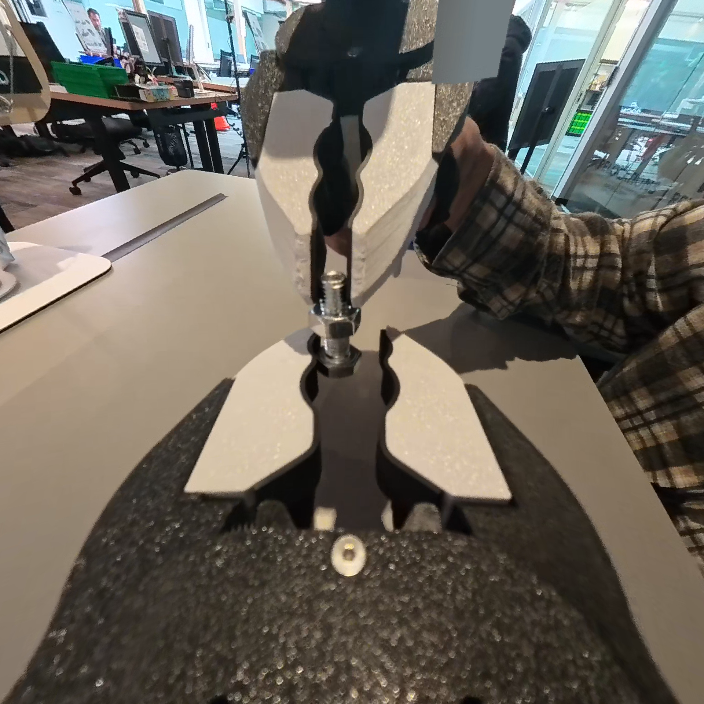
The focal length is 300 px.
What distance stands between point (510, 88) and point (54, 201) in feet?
10.626

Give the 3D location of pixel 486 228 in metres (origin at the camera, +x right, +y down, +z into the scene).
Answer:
(0.105, -0.096, 0.230)

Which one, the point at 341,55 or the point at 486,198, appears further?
the point at 486,198

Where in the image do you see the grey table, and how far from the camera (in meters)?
[152, 361], 0.267 meters

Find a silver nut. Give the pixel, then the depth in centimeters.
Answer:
[336,322], 9.8 centimeters

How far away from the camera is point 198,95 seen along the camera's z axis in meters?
2.136

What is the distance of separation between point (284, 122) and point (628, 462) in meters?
0.325

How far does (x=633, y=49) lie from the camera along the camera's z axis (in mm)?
2704

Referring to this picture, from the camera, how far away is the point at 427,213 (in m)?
0.163

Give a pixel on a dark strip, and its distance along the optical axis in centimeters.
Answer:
(168, 225), 47.8 centimeters

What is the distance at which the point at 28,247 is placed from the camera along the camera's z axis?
0.381 meters

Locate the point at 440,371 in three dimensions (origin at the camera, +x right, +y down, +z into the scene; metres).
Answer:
(0.030, 0.006, 0.099)

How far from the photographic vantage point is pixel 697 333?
24.8 centimetres

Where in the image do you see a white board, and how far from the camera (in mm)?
(57, 282), 334 mm

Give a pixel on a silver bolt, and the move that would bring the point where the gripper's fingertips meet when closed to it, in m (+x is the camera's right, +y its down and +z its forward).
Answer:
[333, 293], offset (-0.005, -0.009, -0.047)

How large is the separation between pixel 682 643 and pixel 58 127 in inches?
137.93

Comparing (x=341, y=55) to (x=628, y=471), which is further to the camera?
(x=628, y=471)

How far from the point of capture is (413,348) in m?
0.111

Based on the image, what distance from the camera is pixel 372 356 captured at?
0.297 metres

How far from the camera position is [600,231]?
0.268 m

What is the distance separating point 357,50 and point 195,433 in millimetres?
155

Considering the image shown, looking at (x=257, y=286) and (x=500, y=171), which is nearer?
(x=500, y=171)
